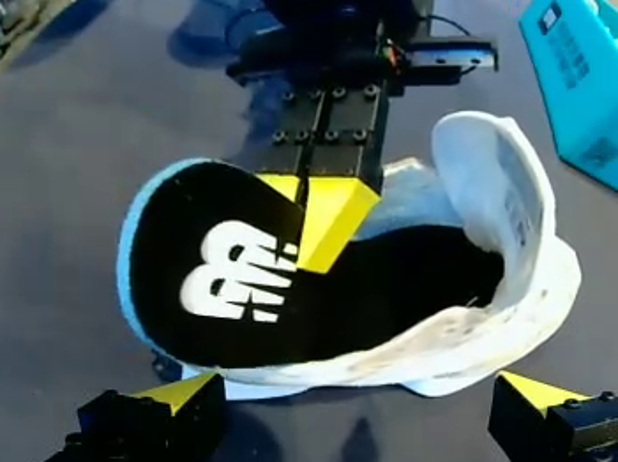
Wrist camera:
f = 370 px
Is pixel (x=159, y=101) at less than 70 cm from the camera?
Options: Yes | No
Yes

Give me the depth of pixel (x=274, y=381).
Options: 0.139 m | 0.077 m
0.139 m

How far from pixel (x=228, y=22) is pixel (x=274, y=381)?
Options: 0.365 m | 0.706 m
0.365 m

